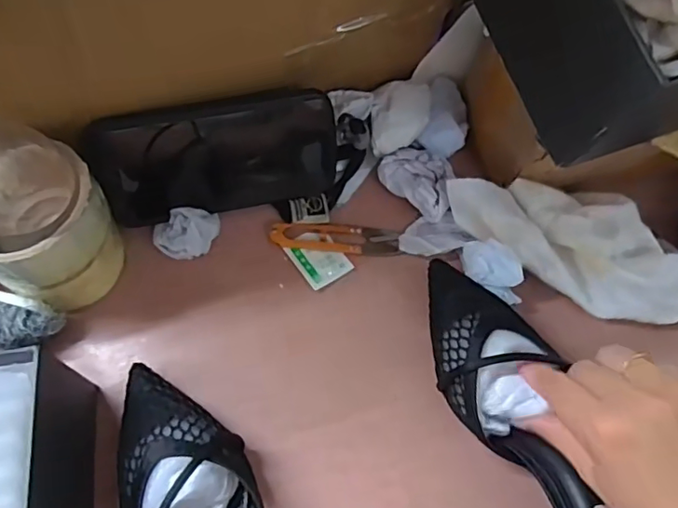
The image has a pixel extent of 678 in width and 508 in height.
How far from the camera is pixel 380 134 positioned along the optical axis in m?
0.426

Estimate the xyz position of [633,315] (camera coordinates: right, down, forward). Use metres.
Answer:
(0.202, 0.043, 0.393)

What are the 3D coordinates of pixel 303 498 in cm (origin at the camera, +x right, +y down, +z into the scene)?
(-2.2, 15.2, 34.7)

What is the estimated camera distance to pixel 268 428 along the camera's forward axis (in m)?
0.361

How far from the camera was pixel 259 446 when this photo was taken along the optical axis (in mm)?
356

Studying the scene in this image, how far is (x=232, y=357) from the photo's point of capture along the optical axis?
0.382 metres

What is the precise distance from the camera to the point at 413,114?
425 millimetres

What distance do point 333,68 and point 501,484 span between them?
0.998ft

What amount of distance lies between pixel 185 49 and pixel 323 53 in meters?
0.095

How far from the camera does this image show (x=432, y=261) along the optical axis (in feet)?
1.327

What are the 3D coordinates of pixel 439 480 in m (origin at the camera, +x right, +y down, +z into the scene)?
(0.063, 0.142, 0.353)

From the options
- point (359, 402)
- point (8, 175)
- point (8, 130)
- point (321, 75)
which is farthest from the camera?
point (321, 75)

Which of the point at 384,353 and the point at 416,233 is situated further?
the point at 416,233

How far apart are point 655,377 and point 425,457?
143 mm

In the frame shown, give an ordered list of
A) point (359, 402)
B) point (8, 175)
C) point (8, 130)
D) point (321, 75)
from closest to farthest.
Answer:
point (8, 130) → point (8, 175) → point (359, 402) → point (321, 75)

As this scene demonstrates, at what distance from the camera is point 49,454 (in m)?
0.281

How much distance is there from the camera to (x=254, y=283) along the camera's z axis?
0.409 m

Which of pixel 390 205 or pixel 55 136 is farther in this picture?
pixel 390 205

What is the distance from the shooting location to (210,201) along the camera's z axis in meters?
0.435

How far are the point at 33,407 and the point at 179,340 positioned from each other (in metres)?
0.123

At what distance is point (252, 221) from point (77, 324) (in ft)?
0.469

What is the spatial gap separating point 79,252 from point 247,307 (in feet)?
0.390
